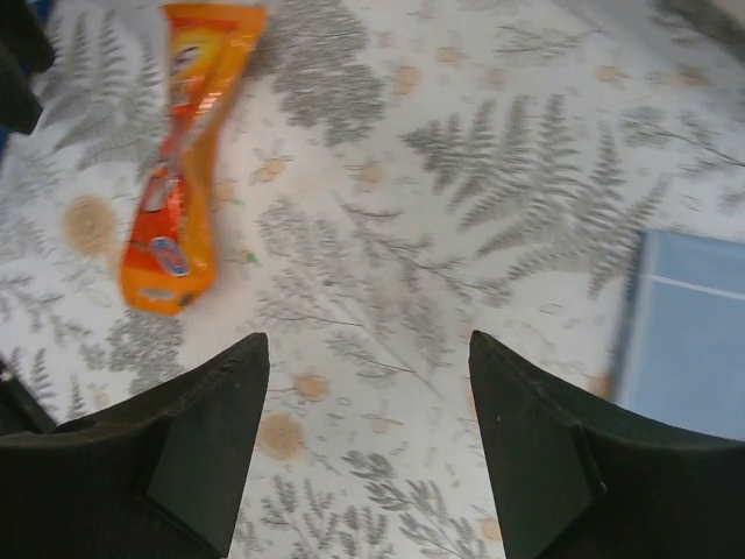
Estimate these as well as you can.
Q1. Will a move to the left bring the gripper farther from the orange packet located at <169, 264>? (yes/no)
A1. no

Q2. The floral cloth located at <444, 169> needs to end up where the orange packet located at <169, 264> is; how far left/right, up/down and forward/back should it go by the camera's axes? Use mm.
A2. left by 155 / down by 55 / back by 9

